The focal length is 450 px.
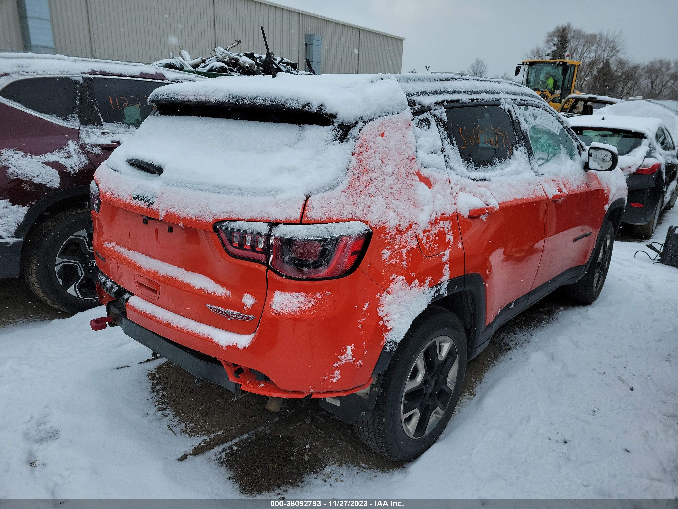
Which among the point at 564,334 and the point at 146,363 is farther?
the point at 564,334

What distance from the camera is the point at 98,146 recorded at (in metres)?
3.71

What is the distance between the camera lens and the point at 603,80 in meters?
51.0

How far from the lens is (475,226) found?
225cm

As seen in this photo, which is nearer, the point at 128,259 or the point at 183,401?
the point at 128,259

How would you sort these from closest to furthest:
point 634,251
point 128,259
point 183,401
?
point 128,259, point 183,401, point 634,251

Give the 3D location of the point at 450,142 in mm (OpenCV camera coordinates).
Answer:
(570, -569, 2283)

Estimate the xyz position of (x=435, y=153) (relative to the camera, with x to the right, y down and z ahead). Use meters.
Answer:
(0.46, -0.48, 2.14)

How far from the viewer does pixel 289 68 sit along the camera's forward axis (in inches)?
529

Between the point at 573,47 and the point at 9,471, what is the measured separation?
75.7 meters

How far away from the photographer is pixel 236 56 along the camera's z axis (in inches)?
486

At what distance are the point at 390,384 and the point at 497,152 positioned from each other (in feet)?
4.95

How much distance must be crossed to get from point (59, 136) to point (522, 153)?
11.3 feet

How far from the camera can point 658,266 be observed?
5484 mm

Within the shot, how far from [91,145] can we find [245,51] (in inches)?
867

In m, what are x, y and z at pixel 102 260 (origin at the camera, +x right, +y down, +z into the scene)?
(-1.28, 0.03, 2.43)

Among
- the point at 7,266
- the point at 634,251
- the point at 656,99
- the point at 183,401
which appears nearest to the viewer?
the point at 183,401

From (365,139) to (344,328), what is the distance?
77 centimetres

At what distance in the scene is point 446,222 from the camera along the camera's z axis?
207 cm

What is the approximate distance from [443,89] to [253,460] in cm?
218

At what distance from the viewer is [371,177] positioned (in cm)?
181

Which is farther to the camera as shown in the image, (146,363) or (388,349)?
(146,363)

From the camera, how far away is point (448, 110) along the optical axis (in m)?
2.34
